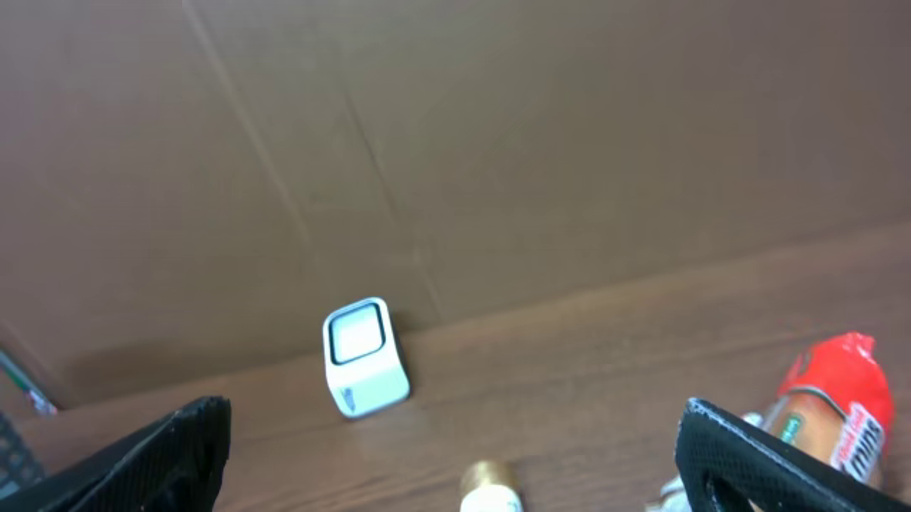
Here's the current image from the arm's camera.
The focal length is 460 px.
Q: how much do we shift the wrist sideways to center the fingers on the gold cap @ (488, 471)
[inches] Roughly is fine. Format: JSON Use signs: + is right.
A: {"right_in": 1}
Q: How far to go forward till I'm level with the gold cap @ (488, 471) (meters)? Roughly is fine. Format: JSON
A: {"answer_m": 0.20}
